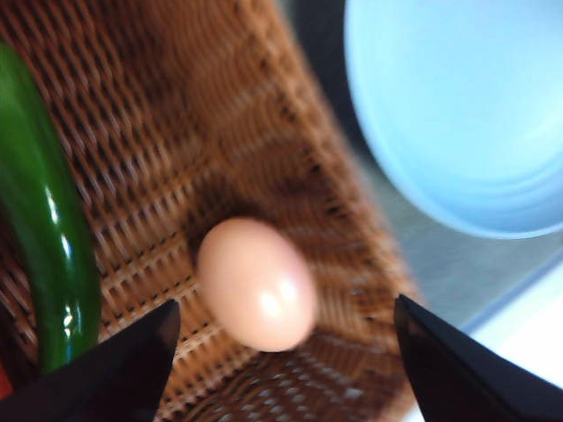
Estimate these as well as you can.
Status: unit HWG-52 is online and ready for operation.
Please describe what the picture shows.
The picture shows a brown woven basket holding a pinkish egg and a long green vegetable, with a light blue dish beside it and two dark gripper fingers at the lower edge.
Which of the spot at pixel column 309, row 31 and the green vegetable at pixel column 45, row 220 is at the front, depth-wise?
The green vegetable at pixel column 45, row 220.
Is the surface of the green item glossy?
Yes, it is glossy.
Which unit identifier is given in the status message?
The unit is HWG-52.
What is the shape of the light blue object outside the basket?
The light blue object appears round, with a curved rim.
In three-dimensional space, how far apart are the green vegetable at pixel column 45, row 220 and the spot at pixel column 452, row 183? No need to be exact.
About 8 in.
